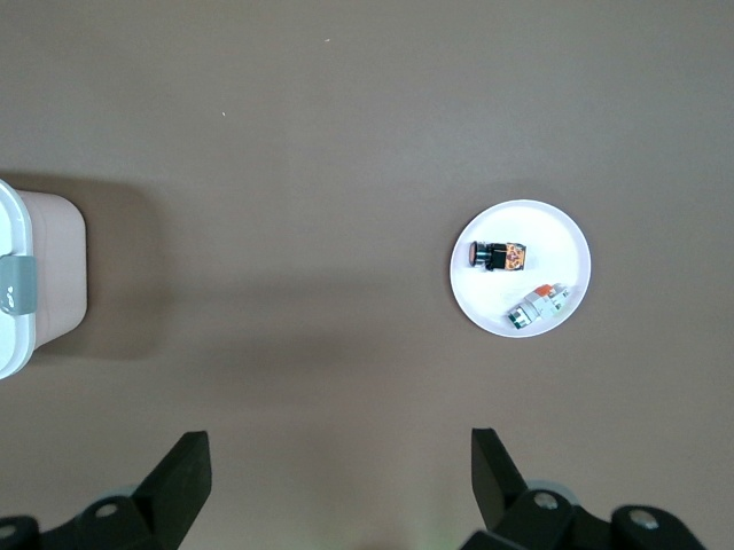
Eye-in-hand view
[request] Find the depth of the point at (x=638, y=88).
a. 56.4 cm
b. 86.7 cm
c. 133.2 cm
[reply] a
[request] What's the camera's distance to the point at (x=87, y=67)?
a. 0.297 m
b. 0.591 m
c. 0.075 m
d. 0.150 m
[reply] b
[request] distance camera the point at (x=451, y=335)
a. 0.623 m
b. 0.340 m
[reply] a
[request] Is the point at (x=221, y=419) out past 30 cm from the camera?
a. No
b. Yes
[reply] b
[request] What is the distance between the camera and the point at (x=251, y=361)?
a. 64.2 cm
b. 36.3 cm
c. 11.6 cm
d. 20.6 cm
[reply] a
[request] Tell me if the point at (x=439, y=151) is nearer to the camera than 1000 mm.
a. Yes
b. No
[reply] a
